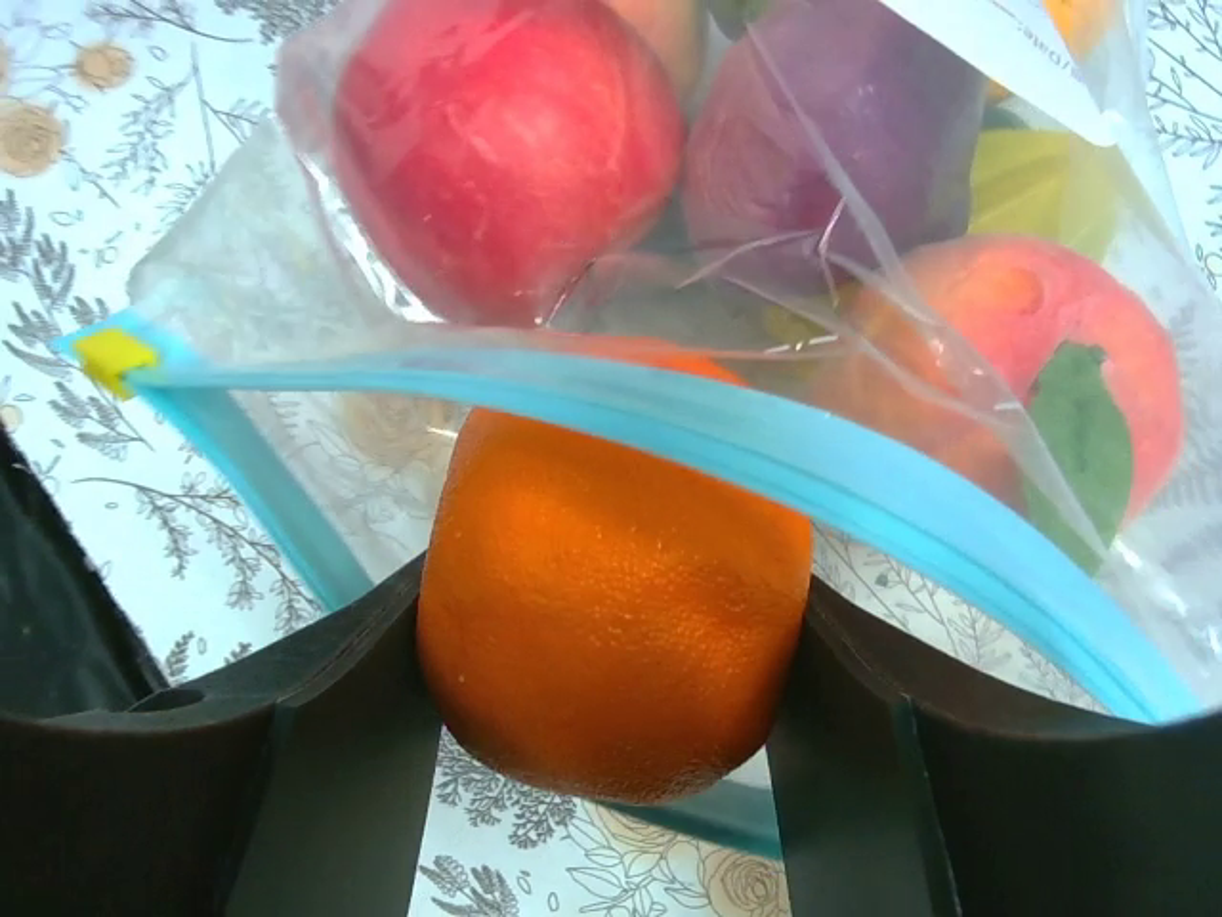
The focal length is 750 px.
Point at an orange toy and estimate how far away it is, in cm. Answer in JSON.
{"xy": [613, 597], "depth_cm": 9.9}
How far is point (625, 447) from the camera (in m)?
0.11
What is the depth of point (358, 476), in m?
0.25
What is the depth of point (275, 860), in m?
0.07
